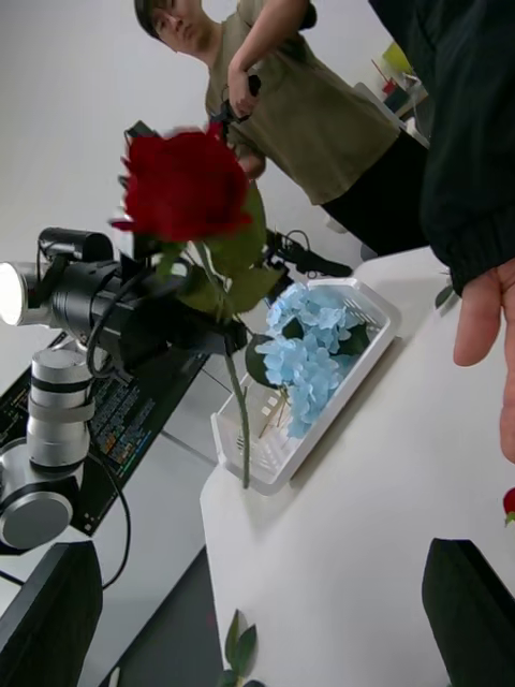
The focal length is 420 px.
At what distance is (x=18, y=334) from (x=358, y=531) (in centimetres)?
216.2

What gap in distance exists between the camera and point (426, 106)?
2.328m

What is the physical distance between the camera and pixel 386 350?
69.1cm

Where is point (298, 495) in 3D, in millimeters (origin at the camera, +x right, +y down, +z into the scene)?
(72, 232, 650)

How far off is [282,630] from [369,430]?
0.272 meters

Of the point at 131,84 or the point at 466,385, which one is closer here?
the point at 466,385

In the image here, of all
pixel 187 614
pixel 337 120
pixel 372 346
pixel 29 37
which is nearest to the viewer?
pixel 372 346

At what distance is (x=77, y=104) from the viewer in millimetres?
2063

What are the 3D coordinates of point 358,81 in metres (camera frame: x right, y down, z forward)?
(0.562, -1.390, 2.198)

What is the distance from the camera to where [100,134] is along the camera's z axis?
6.901 ft

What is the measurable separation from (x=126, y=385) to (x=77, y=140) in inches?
49.86

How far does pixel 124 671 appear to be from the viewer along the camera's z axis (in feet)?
8.386

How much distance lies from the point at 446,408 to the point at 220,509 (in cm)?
55.8

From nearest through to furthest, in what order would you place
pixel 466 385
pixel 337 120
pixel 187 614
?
pixel 466 385 → pixel 337 120 → pixel 187 614

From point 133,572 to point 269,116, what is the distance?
8.472 feet

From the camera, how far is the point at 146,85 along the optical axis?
2069mm

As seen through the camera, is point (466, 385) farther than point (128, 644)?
No

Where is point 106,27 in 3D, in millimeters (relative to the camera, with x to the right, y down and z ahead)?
(-701, -1532, 2010)

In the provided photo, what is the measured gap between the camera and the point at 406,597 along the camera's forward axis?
38.4cm

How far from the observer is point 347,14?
2.086m

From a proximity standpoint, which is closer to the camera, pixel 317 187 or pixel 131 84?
pixel 317 187

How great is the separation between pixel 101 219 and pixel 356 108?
4.772ft

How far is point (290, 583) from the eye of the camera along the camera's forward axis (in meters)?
0.539
